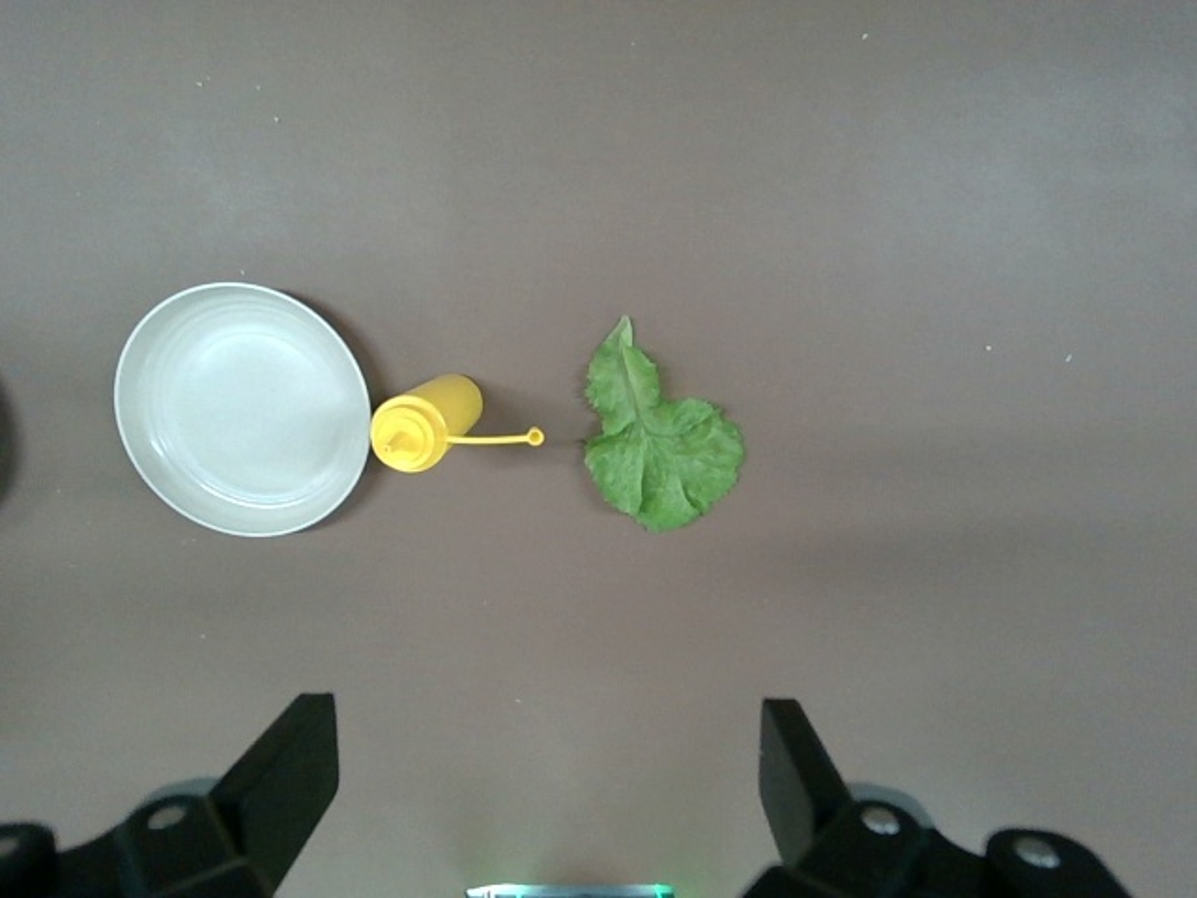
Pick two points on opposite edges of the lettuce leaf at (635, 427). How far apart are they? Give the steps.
Actual size ≈ 14.0 cm
Edges: (587, 380), (711, 502)
Size in pixels = √((711 - 587)² + (502 - 380)²) = 174 px
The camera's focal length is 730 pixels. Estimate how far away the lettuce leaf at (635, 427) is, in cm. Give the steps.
Depth = focal length × actual size / size in pixels = 730 × 14.0 / 174 = 58.7 cm
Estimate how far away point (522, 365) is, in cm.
57.1
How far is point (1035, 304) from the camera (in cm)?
55.7
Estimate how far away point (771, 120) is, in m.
0.529
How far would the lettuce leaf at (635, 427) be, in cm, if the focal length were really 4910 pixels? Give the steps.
Depth = focal length × actual size / size in pixels = 4910 × 14.0 / 174 = 395.1 cm
